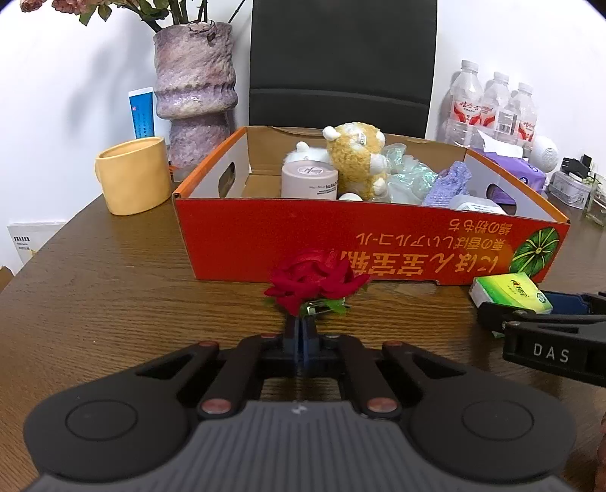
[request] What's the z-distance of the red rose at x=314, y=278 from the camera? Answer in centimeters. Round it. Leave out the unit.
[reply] 16
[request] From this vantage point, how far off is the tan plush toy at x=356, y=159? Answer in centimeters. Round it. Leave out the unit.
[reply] 24
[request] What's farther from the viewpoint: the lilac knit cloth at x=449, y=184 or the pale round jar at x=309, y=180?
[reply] lilac knit cloth
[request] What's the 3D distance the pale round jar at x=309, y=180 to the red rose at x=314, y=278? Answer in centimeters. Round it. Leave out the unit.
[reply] 12
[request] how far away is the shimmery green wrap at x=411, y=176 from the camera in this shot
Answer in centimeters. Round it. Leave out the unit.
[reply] 28
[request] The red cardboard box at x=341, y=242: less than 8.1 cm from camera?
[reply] No.
